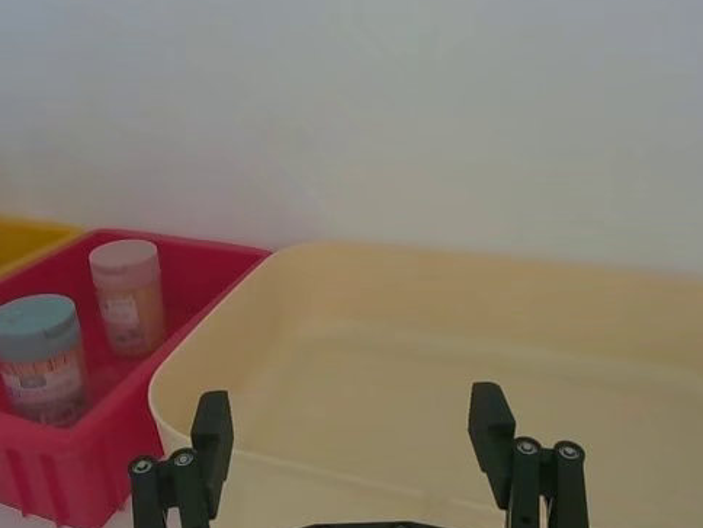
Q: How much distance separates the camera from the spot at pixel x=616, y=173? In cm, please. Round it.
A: approximately 39 cm
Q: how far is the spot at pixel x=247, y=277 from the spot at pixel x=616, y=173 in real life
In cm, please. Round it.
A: approximately 26 cm
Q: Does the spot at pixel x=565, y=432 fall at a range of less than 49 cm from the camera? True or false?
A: true
